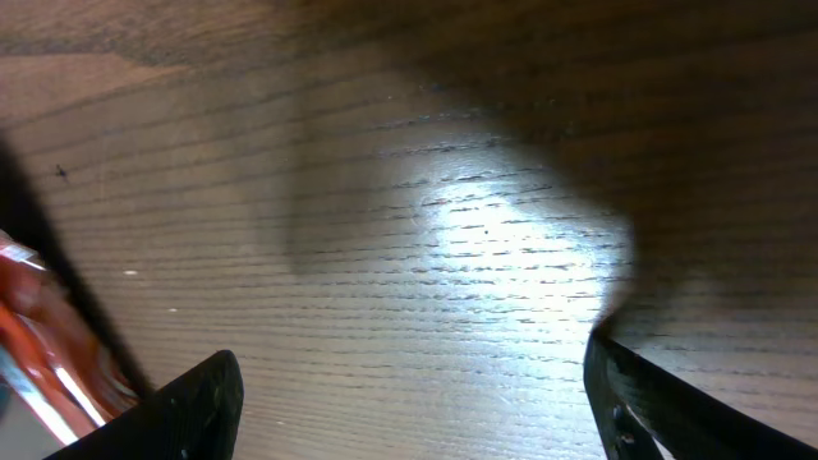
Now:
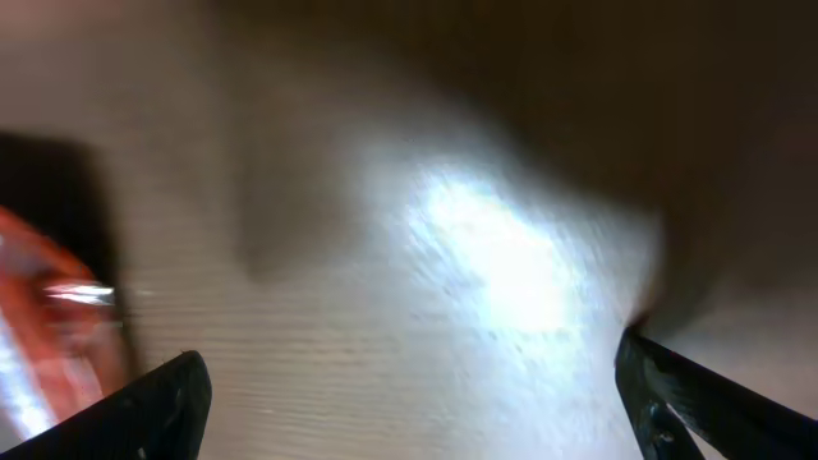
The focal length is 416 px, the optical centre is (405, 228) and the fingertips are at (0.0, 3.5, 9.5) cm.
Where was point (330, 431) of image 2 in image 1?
[337, 441]
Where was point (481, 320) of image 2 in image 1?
[475, 326]
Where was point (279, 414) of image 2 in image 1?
[290, 426]
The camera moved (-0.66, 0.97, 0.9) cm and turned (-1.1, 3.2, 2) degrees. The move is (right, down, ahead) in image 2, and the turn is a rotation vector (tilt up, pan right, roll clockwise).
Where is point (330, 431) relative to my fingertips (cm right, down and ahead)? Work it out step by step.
In image 1: (337, 441)
Lens distortion: small
With the camera's turn undone = (337, 441) rotated by (1.1, -3.2, -2) degrees = (321, 436)
Disparity in x = 321 - 330 = -9 px, too small to triangulate
Estimated depth ≈ 14.5 cm
Right of the camera = (x - centre x) · depth / focal length = (330 - 405) · 14.5 / 416 = -2.6 cm
Down from the camera = (y - centre y) · depth / focal length = (431 - 228) · 14.5 / 416 = 7.1 cm
Offset = (right, down, depth) - fingertips = (-2.6, 7.1, 14.5) - (0.0, 3.5, 9.5) = (-2.6, 3.6, 5.0) cm
Would closing now pinch that exact spot? no
